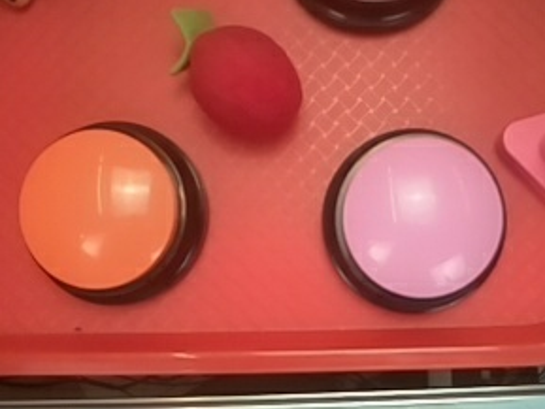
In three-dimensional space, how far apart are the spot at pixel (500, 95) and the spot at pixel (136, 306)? 0.206 m
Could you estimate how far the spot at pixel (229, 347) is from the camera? 0.292 m
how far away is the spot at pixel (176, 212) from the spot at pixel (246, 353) 0.072 m
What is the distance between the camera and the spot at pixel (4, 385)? 0.316 m
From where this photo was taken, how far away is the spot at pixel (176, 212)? 0.279 m
